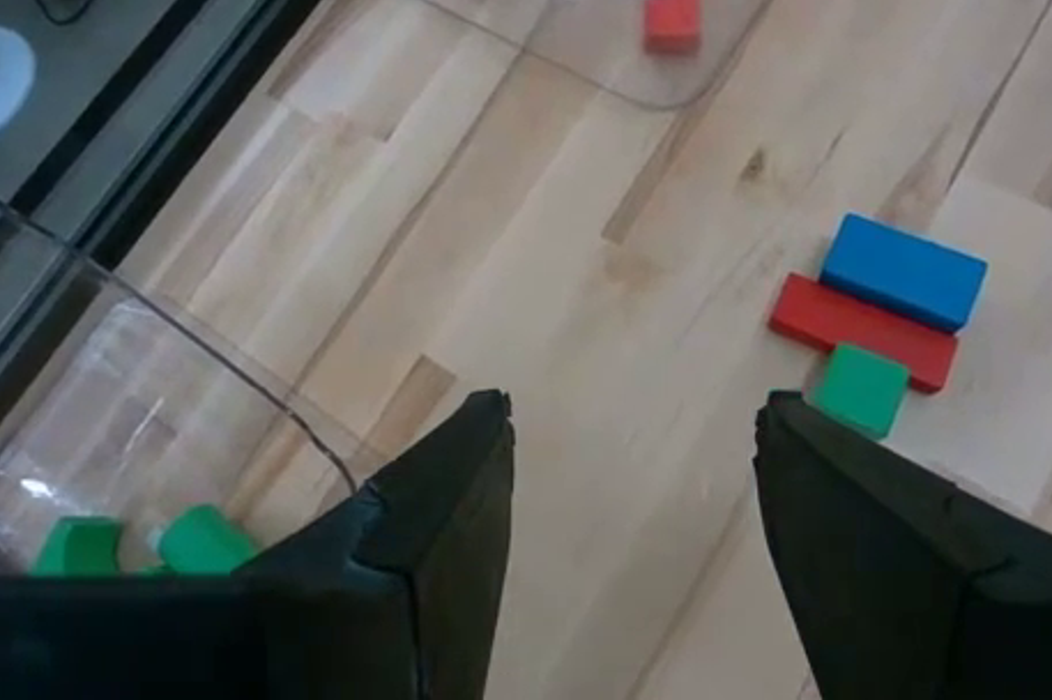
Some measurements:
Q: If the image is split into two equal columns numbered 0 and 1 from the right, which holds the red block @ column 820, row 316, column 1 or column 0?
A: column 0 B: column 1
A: A: column 0
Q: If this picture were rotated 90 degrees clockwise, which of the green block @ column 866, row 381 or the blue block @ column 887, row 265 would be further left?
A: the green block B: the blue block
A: A: the green block
